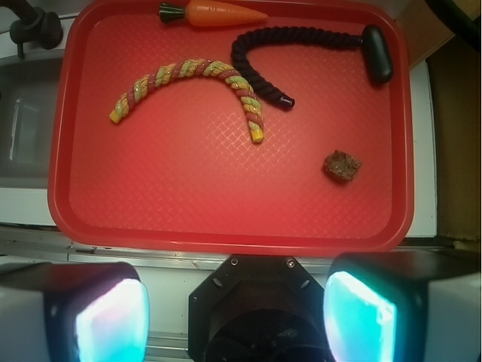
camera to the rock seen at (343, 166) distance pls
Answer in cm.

26.4 cm

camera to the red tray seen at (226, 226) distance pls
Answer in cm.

28.1 cm

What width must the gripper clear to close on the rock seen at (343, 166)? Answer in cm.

3.4 cm

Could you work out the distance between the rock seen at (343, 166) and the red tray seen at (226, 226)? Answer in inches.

5.7 in

